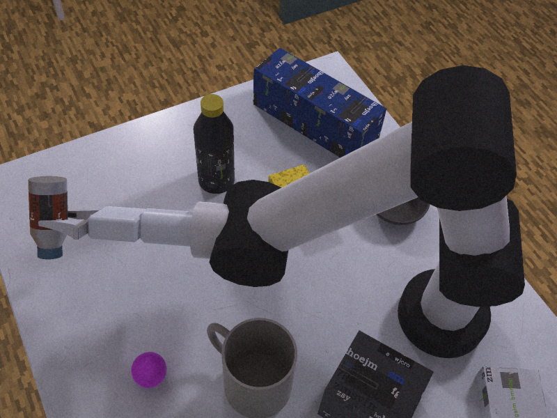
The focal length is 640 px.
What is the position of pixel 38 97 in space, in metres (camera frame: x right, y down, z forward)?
(-0.834, -0.386, 2.243)

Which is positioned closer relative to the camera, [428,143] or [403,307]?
[428,143]

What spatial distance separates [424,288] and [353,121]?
0.885ft

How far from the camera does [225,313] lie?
0.857 metres

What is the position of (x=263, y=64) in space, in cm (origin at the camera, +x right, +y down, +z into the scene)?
(-2.4, -22.8, 101.7)

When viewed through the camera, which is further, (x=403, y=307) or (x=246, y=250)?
(x=403, y=307)

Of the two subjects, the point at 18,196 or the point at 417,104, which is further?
the point at 18,196

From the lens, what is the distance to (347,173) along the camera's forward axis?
63.3cm

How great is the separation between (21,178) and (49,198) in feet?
0.742

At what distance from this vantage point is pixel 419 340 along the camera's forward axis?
821 millimetres

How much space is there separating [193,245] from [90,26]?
6.441ft

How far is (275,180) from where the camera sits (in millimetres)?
953

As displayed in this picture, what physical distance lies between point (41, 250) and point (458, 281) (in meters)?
0.497

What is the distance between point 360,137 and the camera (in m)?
0.953

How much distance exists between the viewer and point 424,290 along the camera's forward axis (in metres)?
0.850

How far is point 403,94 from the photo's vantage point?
2.329 metres

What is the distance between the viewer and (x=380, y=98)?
2312 mm
